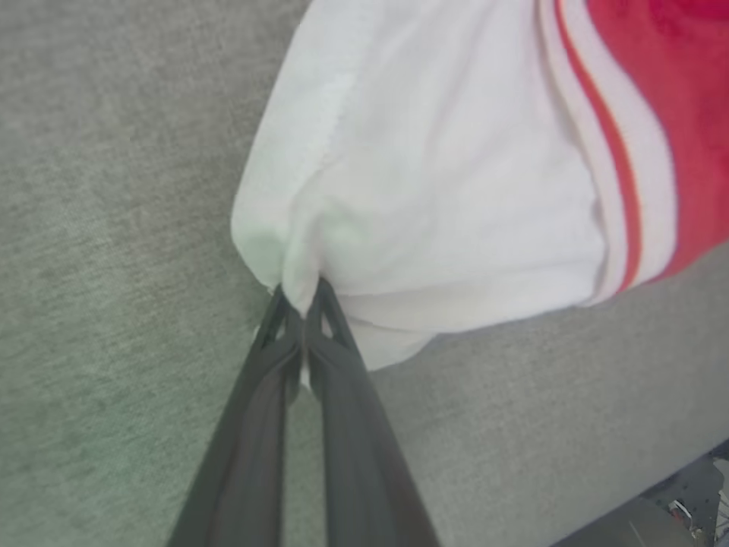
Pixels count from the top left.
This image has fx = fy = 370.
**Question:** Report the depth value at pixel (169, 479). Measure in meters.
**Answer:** 0.094 m

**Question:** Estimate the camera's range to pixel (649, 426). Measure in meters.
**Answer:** 0.140 m

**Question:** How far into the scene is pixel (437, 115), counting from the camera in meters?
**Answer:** 0.092 m

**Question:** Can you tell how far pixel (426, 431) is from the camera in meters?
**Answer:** 0.115 m

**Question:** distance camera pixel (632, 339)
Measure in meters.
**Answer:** 0.129 m

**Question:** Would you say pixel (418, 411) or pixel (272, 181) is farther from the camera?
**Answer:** pixel (418, 411)

